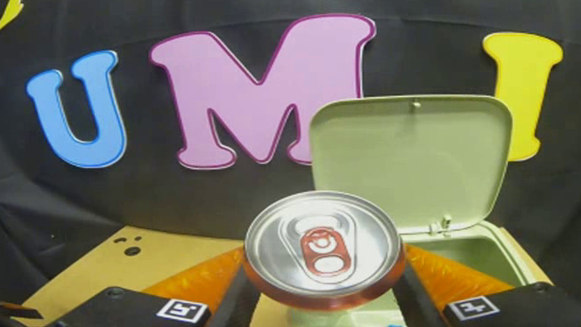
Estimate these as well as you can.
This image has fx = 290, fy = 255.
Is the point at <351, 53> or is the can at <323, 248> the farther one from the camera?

The point at <351, 53>

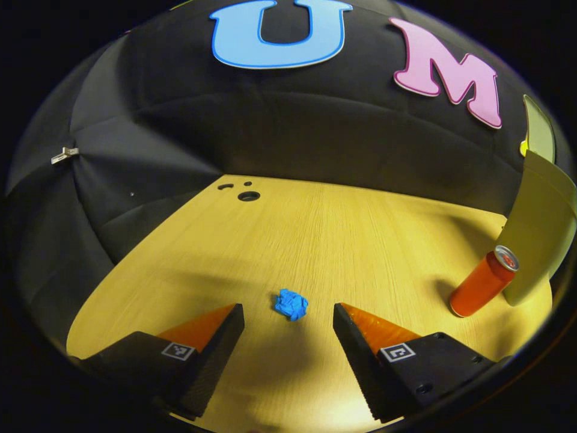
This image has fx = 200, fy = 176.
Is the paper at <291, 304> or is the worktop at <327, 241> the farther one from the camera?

The worktop

